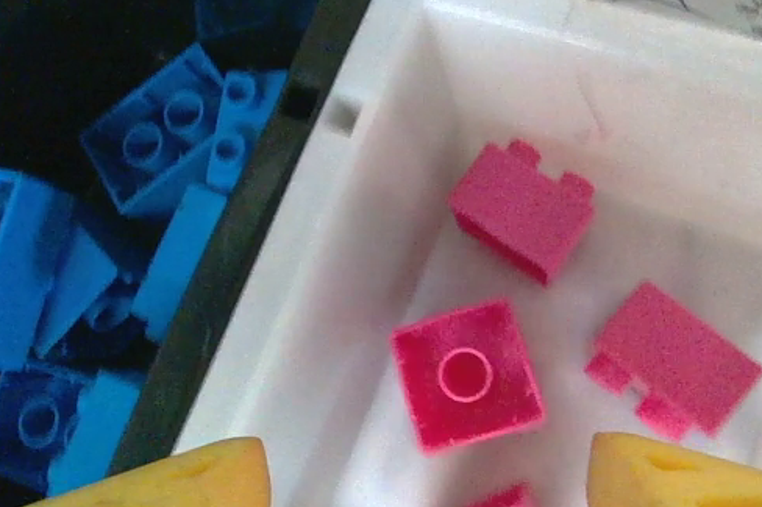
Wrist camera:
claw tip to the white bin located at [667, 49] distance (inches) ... 3
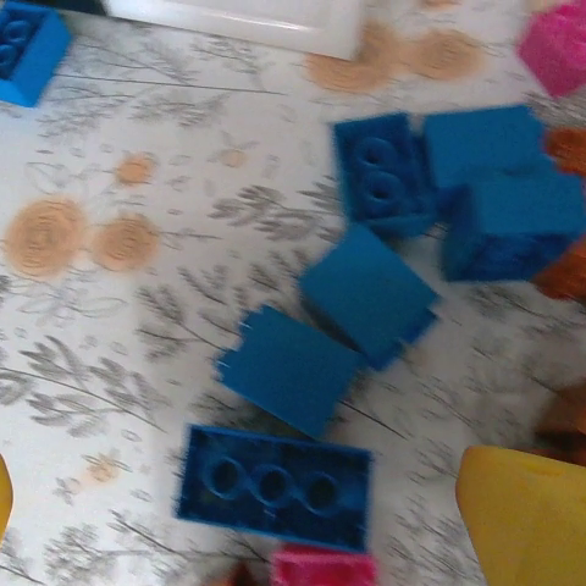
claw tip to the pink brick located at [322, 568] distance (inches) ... 3
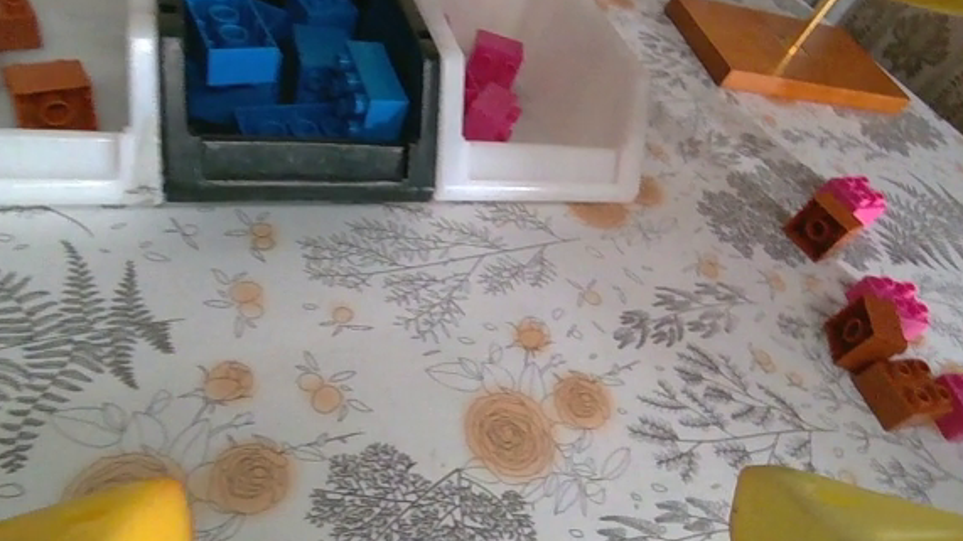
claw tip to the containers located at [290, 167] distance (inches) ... 9
